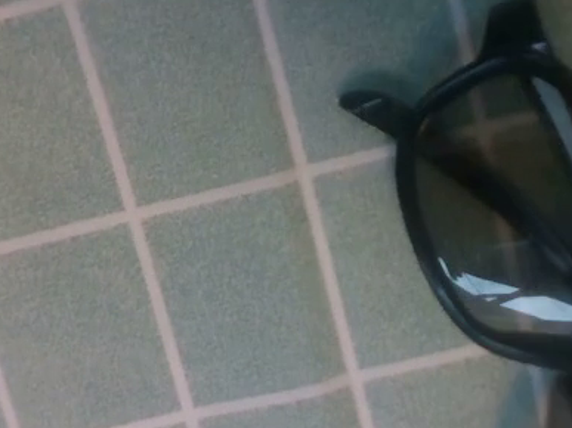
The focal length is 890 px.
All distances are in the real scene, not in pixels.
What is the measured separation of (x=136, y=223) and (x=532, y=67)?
9.5 centimetres

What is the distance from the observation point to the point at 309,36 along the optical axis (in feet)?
0.66

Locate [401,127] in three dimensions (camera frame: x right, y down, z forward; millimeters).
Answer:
(26, -19, 202)

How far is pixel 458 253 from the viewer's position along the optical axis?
20.4cm

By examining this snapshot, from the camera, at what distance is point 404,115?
7.96 inches

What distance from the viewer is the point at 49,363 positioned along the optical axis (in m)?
0.21

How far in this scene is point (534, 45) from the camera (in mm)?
200

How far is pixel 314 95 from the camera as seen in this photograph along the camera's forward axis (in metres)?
0.20

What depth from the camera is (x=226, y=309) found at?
0.21 meters

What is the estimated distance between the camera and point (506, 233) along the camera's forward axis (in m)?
0.20

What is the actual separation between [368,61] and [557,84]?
42 millimetres

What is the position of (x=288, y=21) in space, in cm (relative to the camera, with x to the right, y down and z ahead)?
(0.1, -4.2, 20.2)

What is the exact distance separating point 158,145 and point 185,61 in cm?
2.0

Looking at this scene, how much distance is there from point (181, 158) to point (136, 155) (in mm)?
10

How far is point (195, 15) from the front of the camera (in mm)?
203

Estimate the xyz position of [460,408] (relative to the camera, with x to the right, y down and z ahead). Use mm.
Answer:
(41, 46, 208)

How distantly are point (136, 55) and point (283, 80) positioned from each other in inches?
1.29

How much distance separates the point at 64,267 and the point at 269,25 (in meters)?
0.07
